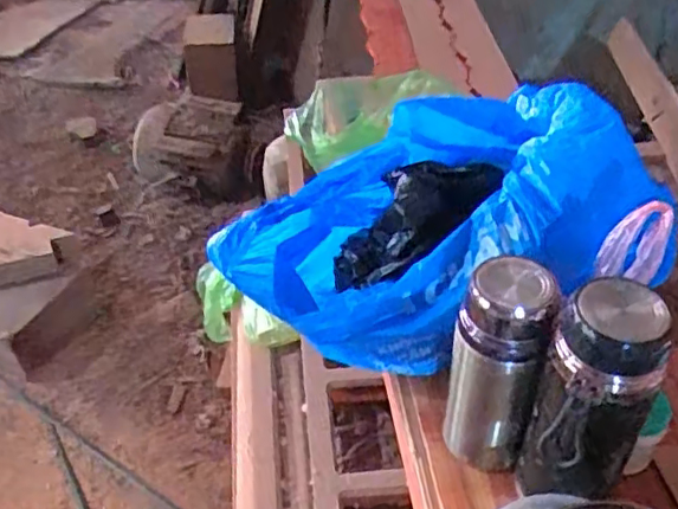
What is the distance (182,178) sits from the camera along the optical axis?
2.257 metres

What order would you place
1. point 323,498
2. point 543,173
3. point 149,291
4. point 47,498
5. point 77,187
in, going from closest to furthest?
point 543,173, point 323,498, point 47,498, point 149,291, point 77,187

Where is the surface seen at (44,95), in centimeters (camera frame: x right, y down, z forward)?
(-109.2, -59.0, 261.8)

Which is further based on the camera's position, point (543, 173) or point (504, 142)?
point (504, 142)

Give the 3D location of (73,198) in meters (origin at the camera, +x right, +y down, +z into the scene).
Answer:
(-0.849, -0.180, 2.262)

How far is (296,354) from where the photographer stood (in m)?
1.178

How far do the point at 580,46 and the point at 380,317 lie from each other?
191.4 cm

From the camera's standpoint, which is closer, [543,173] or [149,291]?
[543,173]

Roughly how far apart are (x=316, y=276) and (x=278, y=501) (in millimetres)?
333

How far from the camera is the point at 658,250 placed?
73.5cm

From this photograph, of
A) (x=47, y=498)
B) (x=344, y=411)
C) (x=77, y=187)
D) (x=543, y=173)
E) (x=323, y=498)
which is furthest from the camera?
(x=77, y=187)

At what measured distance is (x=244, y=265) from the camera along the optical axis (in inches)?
35.30

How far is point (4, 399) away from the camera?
175.3cm

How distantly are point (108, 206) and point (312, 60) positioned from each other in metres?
1.022

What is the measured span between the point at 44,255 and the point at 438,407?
1.269 metres

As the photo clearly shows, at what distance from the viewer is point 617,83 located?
2175mm

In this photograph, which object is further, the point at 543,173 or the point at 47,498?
the point at 47,498

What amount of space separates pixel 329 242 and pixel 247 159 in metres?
1.286

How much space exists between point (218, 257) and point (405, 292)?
9.24 inches

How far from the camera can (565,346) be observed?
63.2 cm

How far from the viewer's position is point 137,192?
7.750 ft

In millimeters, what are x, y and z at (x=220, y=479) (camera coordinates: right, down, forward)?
(-265, 505, 1582)

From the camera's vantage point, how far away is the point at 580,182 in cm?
81.2
